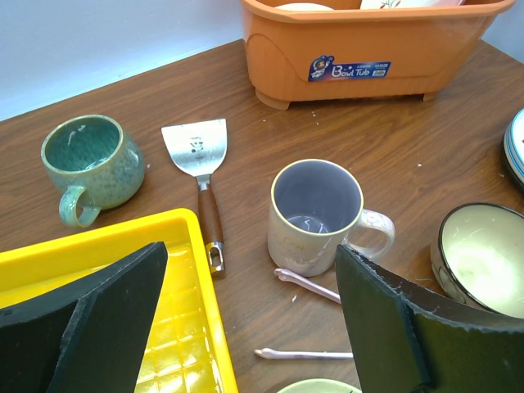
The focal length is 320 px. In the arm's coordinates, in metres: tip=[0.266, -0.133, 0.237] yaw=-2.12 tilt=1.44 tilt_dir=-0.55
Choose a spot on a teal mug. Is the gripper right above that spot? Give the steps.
Teal mug: at (74, 163)
Spot straight below the gripper: (257, 342)
Error right in the image ≈ -0.237 m
Error up in the image ≈ 0.205 m
Image right, in the arm's axes = (cos(yaw), sin(yaw)) = (cos(-2.12), sin(-2.12)) = (-0.522, -0.853)
Image up, in the arm's axes = (-sin(yaw), cos(yaw)) = (0.853, -0.522)
Move = error right × image right + error up × image up = -0.237 × (-0.522, -0.853) + 0.205 × (0.853, -0.522) = (0.299, 0.095) m
Target = tip + move = (0.266, -0.133) + (0.299, 0.095) = (0.565, -0.038) m
Distance to move = √(0.299² + 0.095²) = 0.314 m
Lined up (within 0.02 m)? 0.314 ≥ 0.02, so no
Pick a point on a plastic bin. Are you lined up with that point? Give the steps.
Plastic bin: at (346, 52)
Spot straight below the gripper: (257, 342)
Error right in the image ≈ 0.119 m
Error up in the image ≈ 0.339 m
Image right, in the arm's axes = (cos(yaw), sin(yaw)) = (cos(-2.12), sin(-2.12)) = (-0.522, -0.853)
Image up, in the arm's axes = (-sin(yaw), cos(yaw)) = (0.853, -0.522)
Move = error right × image right + error up × image up = 0.119 × (-0.522, -0.853) + 0.339 × (0.853, -0.522) = (0.227, -0.278) m
Target = tip + move = (0.266, -0.133) + (0.227, -0.278) = (0.493, -0.411) m
Distance to move = √(0.227² + (-0.278)²) = 0.359 m
Lined up (within 0.02 m)? 0.359 ≥ 0.02, so no
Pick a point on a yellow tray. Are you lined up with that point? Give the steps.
Yellow tray: at (186, 358)
Spot straight below the gripper: (257, 342)
Error right in the image ≈ -0.072 m
Error up in the image ≈ -0.016 m
Image right, in the arm's axes = (cos(yaw), sin(yaw)) = (cos(-2.12), sin(-2.12)) = (-0.522, -0.853)
Image up, in the arm's axes = (-sin(yaw), cos(yaw)) = (0.853, -0.522)
Move = error right × image right + error up × image up = -0.072 × (-0.522, -0.853) + (-0.016) × (0.853, -0.522) = (0.024, 0.070) m
Target = tip + move = (0.266, -0.133) + (0.024, 0.070) = (0.290, -0.063) m
Distance to move = √(0.024² + 0.070²) = 0.074 m
Lined up (within 0.02 m)? 0.074 ≥ 0.02, so no
